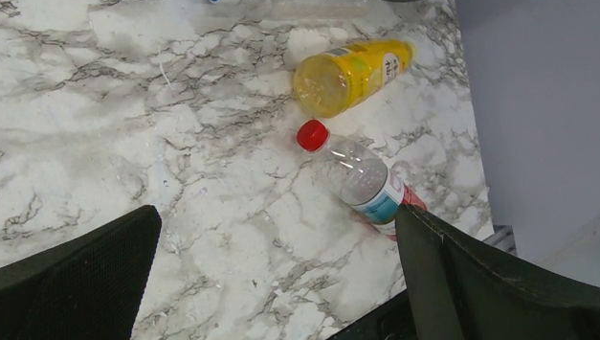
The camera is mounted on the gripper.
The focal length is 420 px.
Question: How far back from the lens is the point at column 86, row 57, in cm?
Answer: around 32.5 cm

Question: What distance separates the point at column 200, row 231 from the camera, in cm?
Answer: around 37.9 cm

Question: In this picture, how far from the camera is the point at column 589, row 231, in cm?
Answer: around 37.3 cm

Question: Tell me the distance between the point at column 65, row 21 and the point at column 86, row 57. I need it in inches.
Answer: around 1.2 in

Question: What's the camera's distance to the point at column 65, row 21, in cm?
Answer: around 31.6 cm

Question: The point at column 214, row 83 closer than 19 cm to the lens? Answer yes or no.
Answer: no

